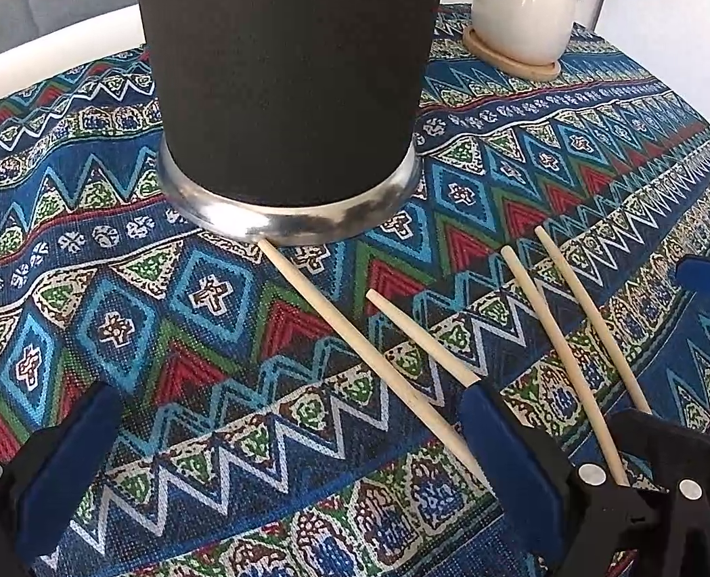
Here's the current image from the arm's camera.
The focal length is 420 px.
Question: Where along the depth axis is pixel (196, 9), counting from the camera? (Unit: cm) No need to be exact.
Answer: 9 cm

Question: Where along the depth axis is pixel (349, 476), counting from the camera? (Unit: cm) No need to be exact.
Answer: 11 cm

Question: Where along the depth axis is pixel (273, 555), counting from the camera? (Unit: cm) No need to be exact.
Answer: 9 cm

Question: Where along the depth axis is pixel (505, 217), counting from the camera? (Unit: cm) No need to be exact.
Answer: 17 cm

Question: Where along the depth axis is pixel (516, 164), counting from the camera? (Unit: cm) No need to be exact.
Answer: 20 cm

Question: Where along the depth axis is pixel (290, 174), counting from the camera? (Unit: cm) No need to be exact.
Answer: 13 cm

